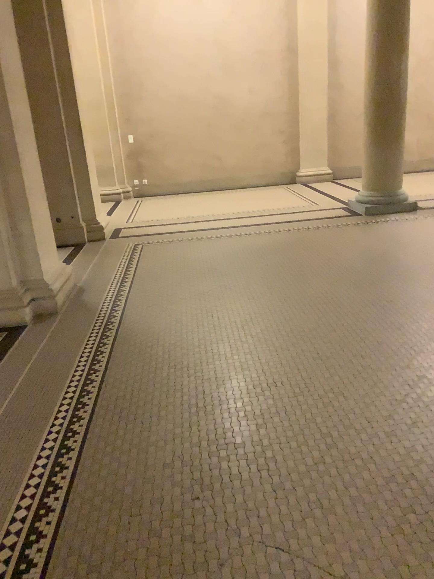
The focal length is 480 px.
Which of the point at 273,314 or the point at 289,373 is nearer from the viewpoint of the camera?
the point at 289,373

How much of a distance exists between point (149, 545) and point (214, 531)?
23 cm

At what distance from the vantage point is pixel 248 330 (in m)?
3.29

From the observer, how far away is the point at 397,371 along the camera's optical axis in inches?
103

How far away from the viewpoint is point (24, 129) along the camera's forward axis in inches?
145

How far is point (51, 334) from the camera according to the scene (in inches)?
136

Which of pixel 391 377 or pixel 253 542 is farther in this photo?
pixel 391 377

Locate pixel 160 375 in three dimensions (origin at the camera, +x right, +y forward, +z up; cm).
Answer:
(-32, 281, -54)

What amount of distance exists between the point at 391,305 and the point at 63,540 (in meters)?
2.67

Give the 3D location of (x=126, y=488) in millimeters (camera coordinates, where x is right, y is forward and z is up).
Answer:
(-360, 1935, -826)

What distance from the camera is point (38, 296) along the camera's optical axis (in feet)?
12.6

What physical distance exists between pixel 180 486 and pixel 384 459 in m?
0.84

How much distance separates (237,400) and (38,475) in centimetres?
99

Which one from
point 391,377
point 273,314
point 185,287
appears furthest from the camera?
point 185,287

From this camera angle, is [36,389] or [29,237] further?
[29,237]

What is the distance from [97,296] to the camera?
4184 mm

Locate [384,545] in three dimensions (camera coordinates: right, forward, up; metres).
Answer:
(0.56, 1.59, -0.86)

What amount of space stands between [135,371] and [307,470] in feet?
4.21

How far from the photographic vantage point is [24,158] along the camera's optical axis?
3703mm

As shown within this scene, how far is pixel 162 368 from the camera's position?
2.88 m

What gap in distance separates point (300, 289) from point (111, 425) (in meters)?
2.11

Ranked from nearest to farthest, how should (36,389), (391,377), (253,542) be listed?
(253,542), (391,377), (36,389)

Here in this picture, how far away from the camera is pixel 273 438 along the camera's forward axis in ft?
7.07
